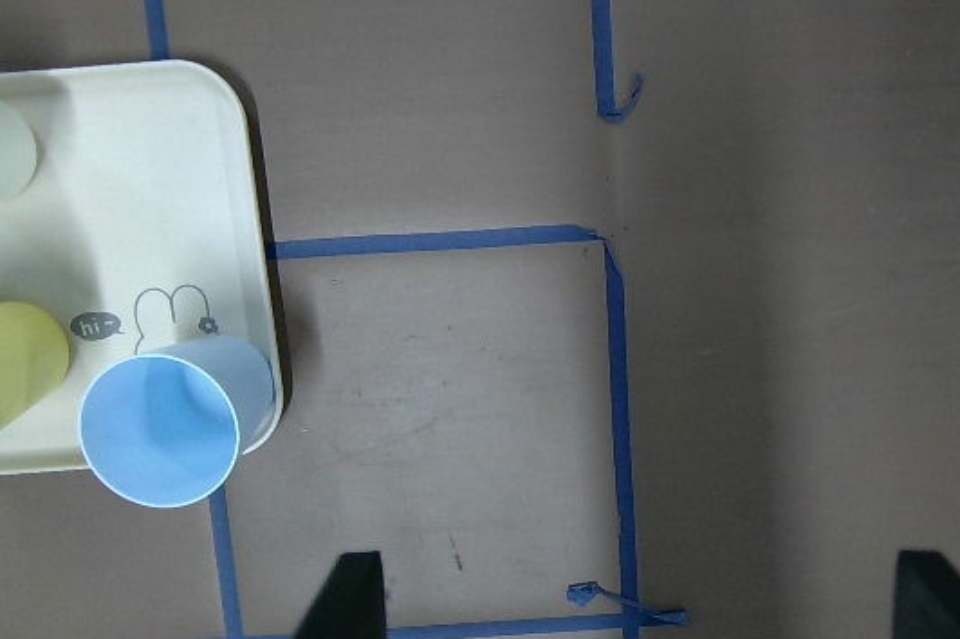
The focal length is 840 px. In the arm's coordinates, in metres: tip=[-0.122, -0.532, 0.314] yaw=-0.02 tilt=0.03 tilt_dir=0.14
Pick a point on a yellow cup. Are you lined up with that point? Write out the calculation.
Yellow cup: pixel (33, 343)
Spot straight below the gripper: (592, 306)
Error right in the image ~ -0.295 m
Error up in the image ~ -0.008 m
Image right, in the arm's axes = (cos(yaw), sin(yaw)) = (cos(-0.02), sin(-0.02)) = (1.000, -0.020)
Image up, in the arm's axes = (-sin(yaw), cos(yaw)) = (0.020, 1.000)
Move = error right * image right + error up * image up = -0.295 * (1.000, -0.020) + (-0.008) * (0.020, 1.000) = (-0.295, -0.002) m
New position = tip + move = (-0.122, -0.532) + (-0.295, -0.002) = (-0.417, -0.534) m
Distance to move = sqrt((-0.295)**2 + (-0.002)**2) = 0.295 m
Lined up (within 0.02 m)? 0.295 >= 0.02, so no
